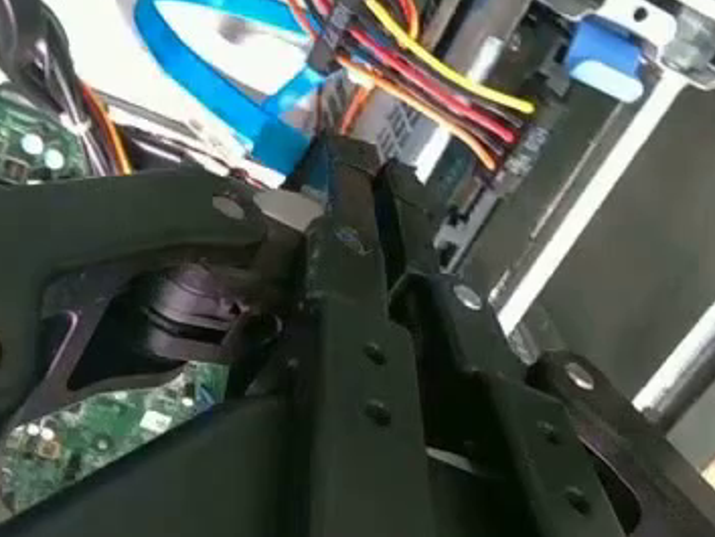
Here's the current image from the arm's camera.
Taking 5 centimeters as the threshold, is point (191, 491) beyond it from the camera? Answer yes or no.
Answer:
Yes.
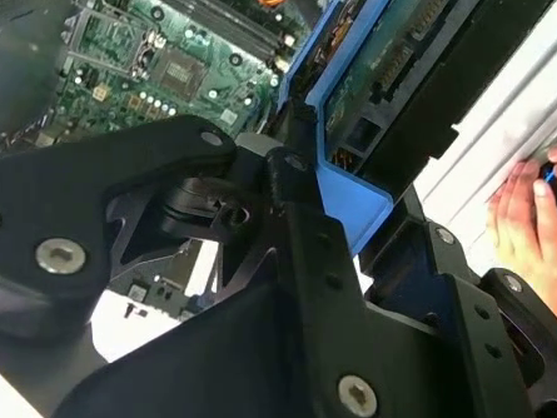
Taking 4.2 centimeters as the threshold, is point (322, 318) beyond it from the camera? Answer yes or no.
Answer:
Yes.
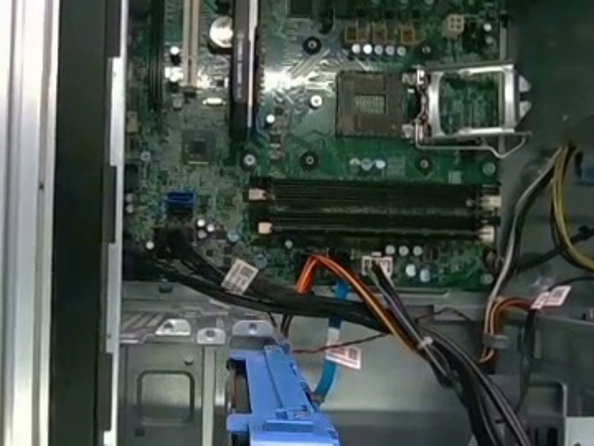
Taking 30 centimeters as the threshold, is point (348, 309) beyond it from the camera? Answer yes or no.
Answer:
Yes.
